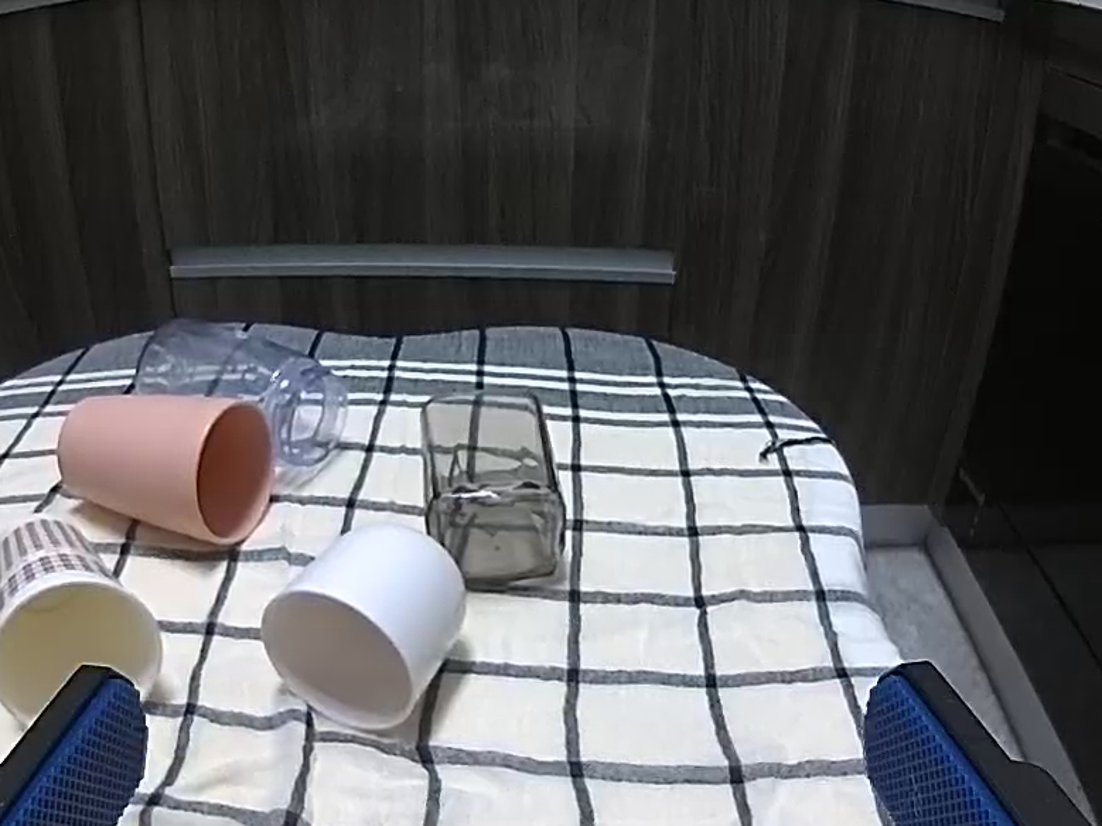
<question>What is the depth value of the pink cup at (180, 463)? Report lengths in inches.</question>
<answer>About 16.0 in from the camera.</answer>
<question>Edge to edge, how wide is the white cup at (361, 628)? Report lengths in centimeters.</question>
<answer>8.5 cm or so.</answer>
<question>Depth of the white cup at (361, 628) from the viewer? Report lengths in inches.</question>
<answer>The depth is 12.1 in.</answer>
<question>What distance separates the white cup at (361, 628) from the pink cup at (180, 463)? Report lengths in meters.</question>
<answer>Approximately 0.156 m.</answer>
